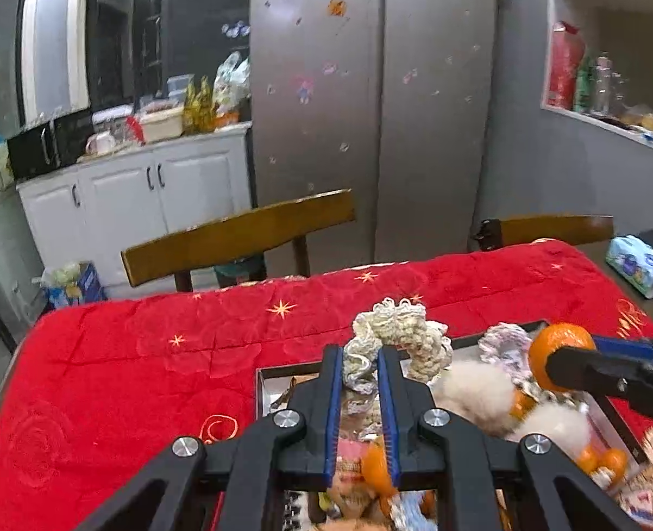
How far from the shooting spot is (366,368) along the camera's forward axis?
0.12m

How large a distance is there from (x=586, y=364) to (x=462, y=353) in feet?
0.68

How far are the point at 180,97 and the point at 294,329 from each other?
1559 mm

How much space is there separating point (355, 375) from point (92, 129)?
1.95 metres

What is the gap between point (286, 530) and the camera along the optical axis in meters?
0.17

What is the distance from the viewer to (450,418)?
0.08 m

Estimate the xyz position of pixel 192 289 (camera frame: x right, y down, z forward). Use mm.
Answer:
(-289, 52, 671)

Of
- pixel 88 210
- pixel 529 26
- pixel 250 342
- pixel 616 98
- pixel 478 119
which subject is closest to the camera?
pixel 250 342

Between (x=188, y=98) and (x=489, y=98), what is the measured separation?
130.4 centimetres

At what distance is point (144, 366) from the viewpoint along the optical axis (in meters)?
0.32

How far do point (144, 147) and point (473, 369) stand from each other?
5.202 ft

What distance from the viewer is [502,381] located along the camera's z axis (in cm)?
21.4

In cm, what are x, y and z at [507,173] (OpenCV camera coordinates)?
(71.2, -37.1, 114.3)

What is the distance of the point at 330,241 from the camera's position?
128.5 centimetres

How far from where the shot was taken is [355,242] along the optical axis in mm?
1311

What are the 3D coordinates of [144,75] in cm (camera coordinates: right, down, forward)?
(-105.9, -106.2, 145.7)

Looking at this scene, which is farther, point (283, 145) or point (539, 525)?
point (283, 145)

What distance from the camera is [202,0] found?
1.29 metres

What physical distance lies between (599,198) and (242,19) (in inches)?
72.18

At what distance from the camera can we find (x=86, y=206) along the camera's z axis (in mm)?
1337

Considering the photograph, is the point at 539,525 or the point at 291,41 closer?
the point at 539,525

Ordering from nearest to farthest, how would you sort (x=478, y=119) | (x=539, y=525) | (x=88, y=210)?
(x=539, y=525)
(x=478, y=119)
(x=88, y=210)

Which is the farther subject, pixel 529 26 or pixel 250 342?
pixel 529 26
